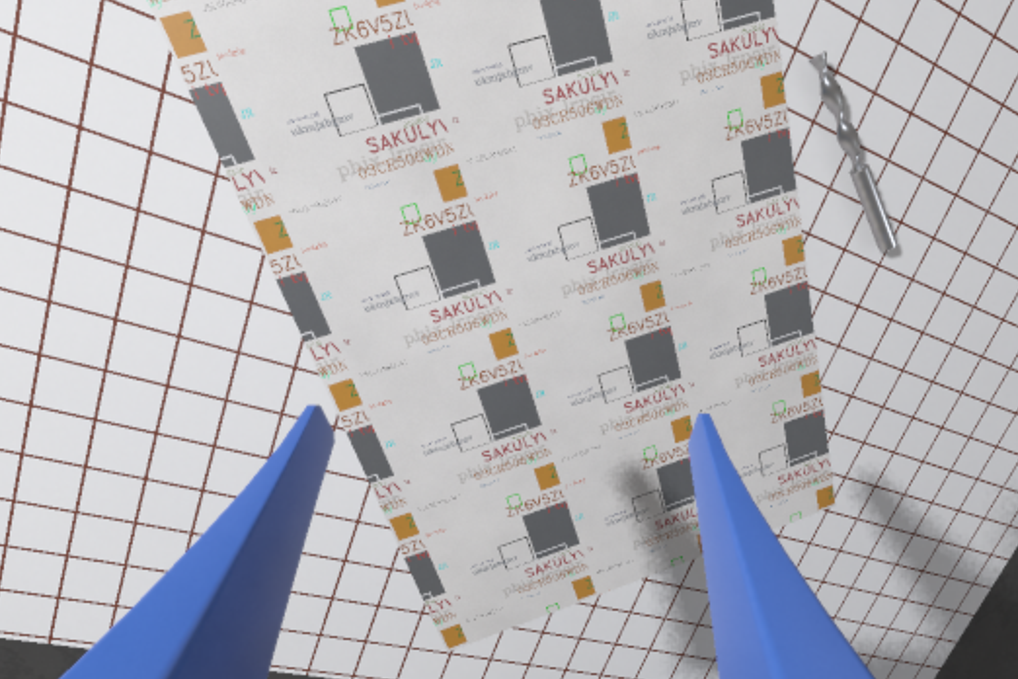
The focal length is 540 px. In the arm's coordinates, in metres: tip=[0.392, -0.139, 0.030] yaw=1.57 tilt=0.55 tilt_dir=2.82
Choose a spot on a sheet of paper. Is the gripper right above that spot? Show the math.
Sheet of paper: pixel (521, 209)
Where the gripper would land: (488, 322)
Error right in the image ≈ 0.014 m
Error up in the image ≈ 0.045 m
Image right, in the arm's axes = (cos(yaw), sin(yaw)) = (cos(1.57), sin(1.57)) = (0.001, 1.000)
Image up, in the arm's axes = (-sin(yaw), cos(yaw)) = (-1.000, 0.001)
Move = error right × image right + error up × image up = 0.014 × (0.001, 1.000) + 0.045 × (-1.000, 0.001) = (-0.045, 0.014) m
Target = tip + move = (0.392, -0.139) + (-0.045, 0.014) = (0.347, -0.125) m
Length of the move = √((-0.045)² + 0.014²) = 0.047 m
Lined up (within 0.02 m)? 0.047 ≥ 0.02, so no
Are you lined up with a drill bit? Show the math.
Drill bit: pixel (853, 151)
Where the gripper would land: (488, 322)
Error right in the image ≈ 0.150 m
Error up in the image ≈ 0.070 m
Image right, in the arm's axes = (cos(yaw), sin(yaw)) = (cos(1.57), sin(1.57)) = (0.001, 1.000)
Image up, in the arm's axes = (-sin(yaw), cos(yaw)) = (-1.000, 0.001)
Move = error right × image right + error up × image up = 0.150 × (0.001, 1.000) + 0.070 × (-1.000, 0.001) = (-0.070, 0.150) m
Target = tip + move = (0.392, -0.139) + (-0.070, 0.150) = (0.322, 0.011) m
Length of the move = √((-0.070)² + 0.150²) = 0.166 m
Lined up (within 0.02 m)? 0.166 ≥ 0.02, so no
